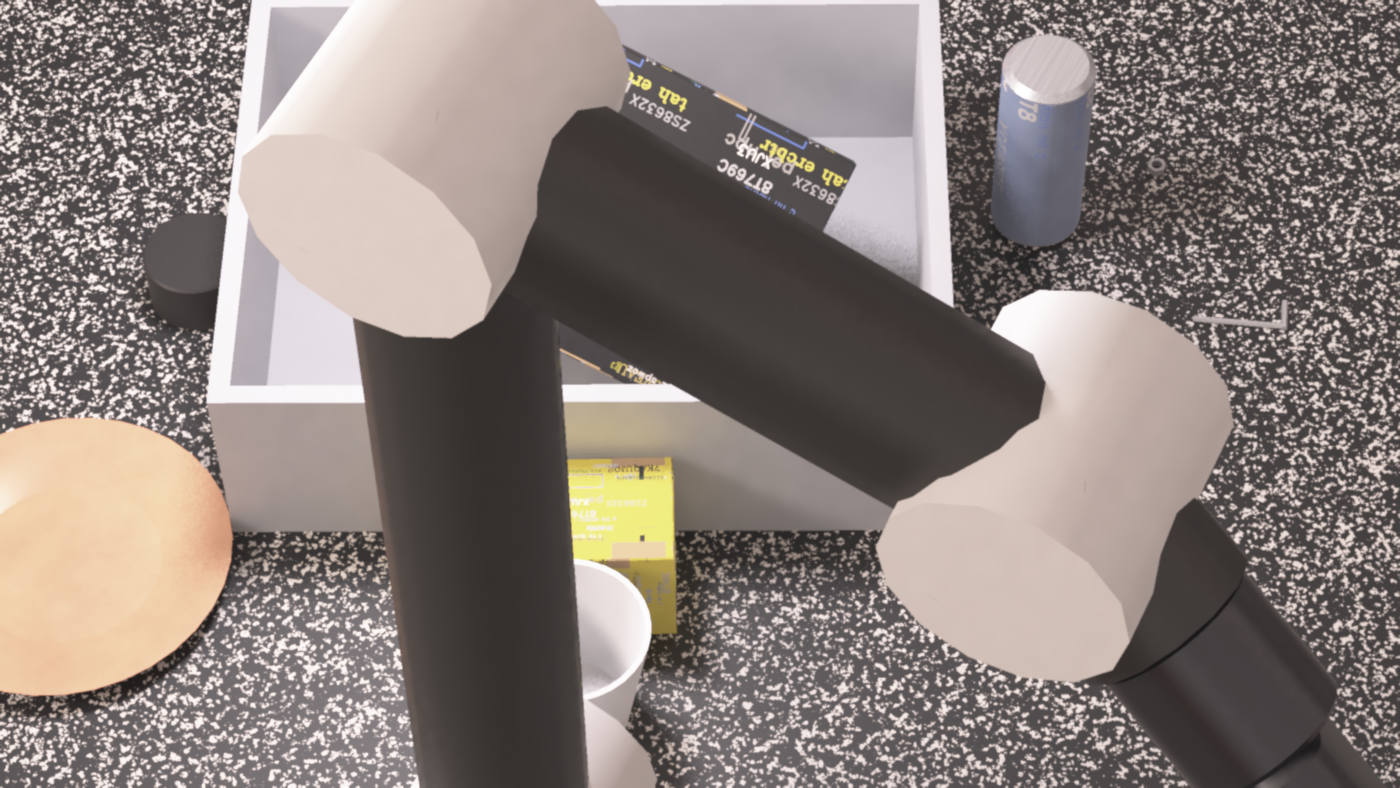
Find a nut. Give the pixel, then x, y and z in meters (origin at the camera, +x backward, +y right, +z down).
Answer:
(1156, 163), at (-2.132, 0.275, -0.139)

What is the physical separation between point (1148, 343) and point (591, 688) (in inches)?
24.14

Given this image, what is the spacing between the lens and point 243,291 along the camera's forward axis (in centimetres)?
194.4

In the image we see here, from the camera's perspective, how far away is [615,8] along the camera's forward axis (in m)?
2.058

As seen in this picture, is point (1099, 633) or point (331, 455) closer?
point (1099, 633)

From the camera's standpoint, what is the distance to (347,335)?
81.08 inches

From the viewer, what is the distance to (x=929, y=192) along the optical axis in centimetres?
196.6

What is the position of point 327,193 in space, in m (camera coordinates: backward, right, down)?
(-1.273, -0.134, -0.072)

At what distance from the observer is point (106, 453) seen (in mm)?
2000

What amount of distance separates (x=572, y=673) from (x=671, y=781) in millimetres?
305

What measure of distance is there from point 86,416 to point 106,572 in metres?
0.114

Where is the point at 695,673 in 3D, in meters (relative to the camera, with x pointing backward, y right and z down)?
(-1.919, -0.002, 0.152)

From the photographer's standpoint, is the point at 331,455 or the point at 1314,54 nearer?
the point at 331,455

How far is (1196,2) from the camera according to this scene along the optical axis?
2.215 m

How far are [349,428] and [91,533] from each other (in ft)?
0.586

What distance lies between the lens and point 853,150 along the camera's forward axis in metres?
2.141

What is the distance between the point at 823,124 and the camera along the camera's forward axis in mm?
2138

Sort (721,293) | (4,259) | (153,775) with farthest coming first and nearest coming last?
(4,259) > (153,775) > (721,293)

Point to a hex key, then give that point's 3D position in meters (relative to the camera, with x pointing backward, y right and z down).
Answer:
[1248,322], at (-2.057, 0.319, -0.042)
